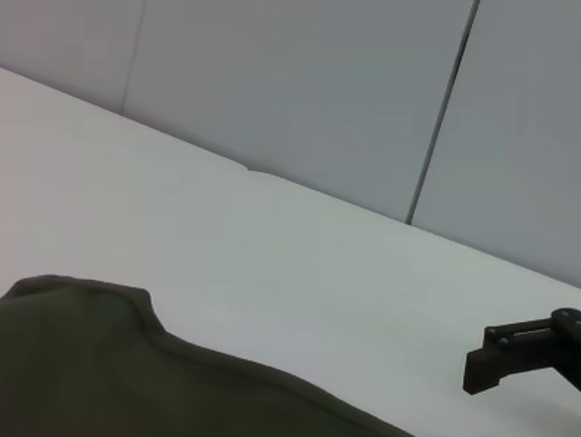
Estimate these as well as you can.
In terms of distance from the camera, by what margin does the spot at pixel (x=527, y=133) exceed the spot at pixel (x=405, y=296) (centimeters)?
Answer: 16.5 centimeters
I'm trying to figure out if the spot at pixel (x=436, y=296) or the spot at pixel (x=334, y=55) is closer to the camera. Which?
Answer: the spot at pixel (x=436, y=296)
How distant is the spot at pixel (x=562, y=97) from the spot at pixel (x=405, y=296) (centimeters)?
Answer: 28.2 centimeters
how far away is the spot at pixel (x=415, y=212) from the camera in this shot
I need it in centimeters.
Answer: 91.6 centimeters
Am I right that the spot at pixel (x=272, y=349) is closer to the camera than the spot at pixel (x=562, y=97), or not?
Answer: yes
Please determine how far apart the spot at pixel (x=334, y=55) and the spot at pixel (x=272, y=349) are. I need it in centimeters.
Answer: 47.7 centimeters
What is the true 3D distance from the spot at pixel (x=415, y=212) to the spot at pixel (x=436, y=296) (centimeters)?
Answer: 21.5 centimeters
